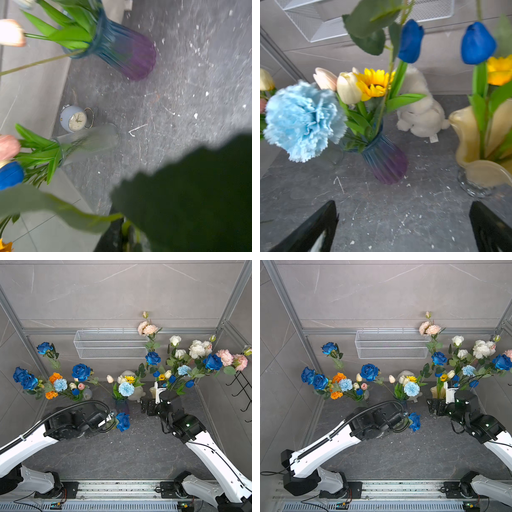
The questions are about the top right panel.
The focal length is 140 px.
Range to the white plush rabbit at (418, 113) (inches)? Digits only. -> 13.9
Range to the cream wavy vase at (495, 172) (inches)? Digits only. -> 7.5
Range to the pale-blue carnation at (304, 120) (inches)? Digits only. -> 4.8
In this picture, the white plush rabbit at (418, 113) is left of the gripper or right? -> right
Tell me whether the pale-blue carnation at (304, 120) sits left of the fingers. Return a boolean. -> true
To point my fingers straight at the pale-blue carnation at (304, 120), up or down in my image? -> up
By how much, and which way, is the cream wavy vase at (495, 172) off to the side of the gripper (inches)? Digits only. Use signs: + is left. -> -4.7
